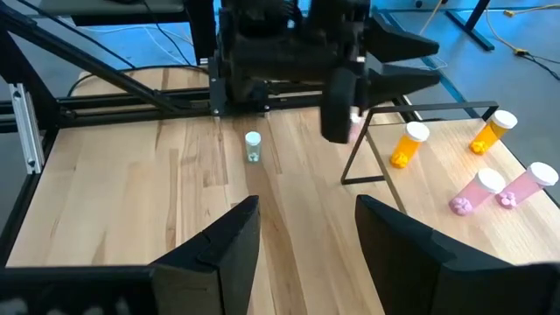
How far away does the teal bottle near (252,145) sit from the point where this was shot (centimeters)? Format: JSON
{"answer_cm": 49.7}
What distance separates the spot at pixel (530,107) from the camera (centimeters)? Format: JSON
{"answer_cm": 210.0}
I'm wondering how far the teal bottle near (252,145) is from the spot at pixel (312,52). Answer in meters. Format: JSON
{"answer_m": 0.245}
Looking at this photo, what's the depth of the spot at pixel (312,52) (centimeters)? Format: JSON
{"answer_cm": 28.3}
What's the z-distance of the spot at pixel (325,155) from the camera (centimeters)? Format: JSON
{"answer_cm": 56.0}
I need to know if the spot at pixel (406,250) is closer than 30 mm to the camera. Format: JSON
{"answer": false}
